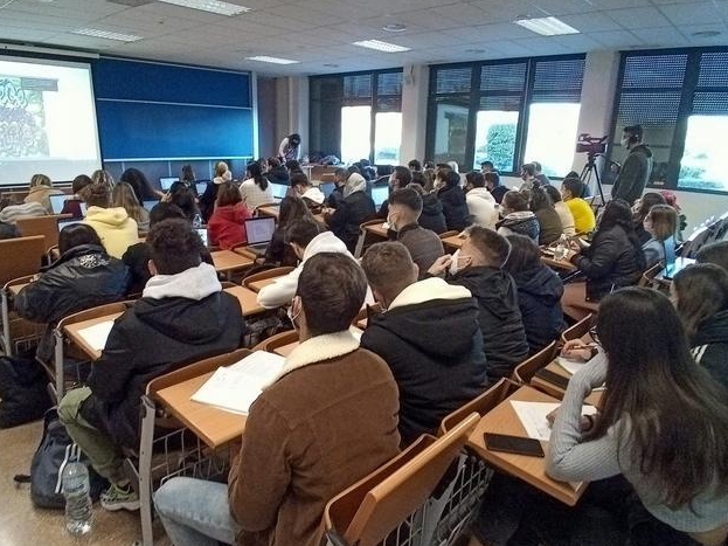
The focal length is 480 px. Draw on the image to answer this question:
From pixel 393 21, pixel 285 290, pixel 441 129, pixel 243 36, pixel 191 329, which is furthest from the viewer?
pixel 441 129

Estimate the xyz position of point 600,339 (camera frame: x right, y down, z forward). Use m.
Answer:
(0.67, 0.19, 1.42)

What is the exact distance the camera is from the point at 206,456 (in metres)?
2.00

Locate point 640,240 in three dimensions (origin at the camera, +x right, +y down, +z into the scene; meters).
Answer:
(2.17, -0.26, 3.96)

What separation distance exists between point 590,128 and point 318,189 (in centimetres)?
470

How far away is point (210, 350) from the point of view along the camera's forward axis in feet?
6.15

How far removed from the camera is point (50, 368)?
97.9 inches

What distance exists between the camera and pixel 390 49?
8054 mm

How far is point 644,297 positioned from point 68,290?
260 cm

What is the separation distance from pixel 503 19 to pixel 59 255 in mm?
5340

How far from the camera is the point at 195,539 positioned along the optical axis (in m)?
1.55

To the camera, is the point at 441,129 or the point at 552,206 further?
the point at 441,129

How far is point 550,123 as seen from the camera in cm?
872

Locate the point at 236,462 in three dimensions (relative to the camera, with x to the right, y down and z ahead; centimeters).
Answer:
(-35, 52, 129)

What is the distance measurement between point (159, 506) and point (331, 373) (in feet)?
2.67

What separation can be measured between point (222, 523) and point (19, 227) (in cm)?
376

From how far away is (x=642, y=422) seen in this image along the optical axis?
4.22 ft

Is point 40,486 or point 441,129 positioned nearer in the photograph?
point 40,486

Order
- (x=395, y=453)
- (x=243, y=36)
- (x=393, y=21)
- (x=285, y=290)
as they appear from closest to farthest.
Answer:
(x=395, y=453), (x=285, y=290), (x=393, y=21), (x=243, y=36)

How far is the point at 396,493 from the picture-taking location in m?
1.11

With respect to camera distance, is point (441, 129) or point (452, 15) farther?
point (441, 129)

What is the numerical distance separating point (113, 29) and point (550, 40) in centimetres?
618

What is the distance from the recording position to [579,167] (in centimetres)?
830
